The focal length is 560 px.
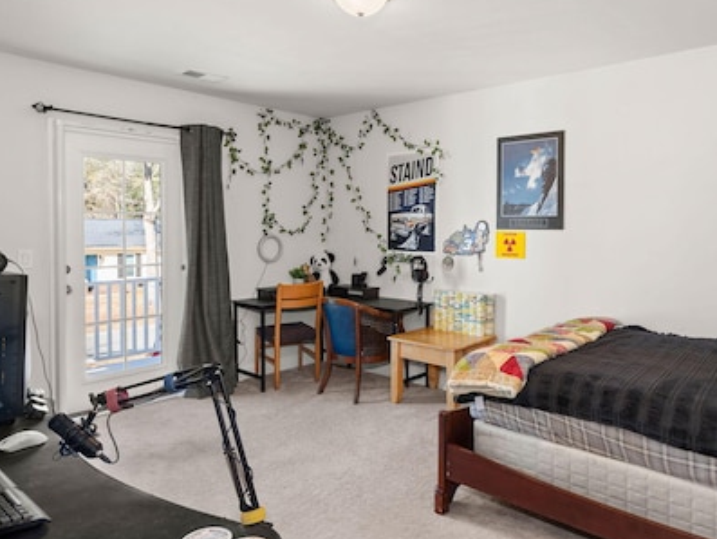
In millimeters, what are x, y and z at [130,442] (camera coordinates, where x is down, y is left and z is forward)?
(1062, 1379, 3777)

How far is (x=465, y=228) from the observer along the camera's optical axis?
14.4 feet

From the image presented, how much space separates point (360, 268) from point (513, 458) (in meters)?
3.02

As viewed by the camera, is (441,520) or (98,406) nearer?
(98,406)

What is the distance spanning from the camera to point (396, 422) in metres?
3.88

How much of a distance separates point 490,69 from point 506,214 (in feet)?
3.50

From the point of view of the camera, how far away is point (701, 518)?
195 centimetres

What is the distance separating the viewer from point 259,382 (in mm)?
4967

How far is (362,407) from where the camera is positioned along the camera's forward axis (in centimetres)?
419

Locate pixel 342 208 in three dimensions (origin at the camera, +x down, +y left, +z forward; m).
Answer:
(-0.60, 0.13, 5.49)

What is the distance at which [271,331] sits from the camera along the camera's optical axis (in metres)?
5.07

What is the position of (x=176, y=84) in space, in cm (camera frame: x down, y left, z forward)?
(-144, 137, 449)

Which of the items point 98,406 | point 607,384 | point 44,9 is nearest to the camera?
point 98,406

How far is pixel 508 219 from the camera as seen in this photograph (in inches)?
161

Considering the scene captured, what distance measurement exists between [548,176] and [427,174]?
115 cm

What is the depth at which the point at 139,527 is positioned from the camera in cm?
129

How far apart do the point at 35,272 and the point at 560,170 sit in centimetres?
364

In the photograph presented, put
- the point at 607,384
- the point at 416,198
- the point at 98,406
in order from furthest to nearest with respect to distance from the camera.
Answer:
the point at 416,198
the point at 607,384
the point at 98,406

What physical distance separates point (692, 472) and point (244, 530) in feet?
5.51

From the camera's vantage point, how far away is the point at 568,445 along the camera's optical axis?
2363 millimetres

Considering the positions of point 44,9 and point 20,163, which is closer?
point 44,9

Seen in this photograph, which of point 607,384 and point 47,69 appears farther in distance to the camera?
point 47,69

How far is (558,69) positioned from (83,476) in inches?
136
